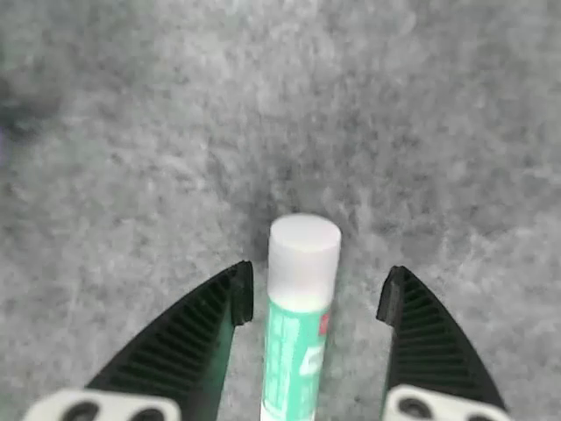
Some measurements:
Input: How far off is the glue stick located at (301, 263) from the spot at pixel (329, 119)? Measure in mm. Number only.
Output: 41
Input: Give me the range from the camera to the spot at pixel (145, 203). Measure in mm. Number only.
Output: 121
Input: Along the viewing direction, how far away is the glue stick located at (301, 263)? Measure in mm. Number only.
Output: 107
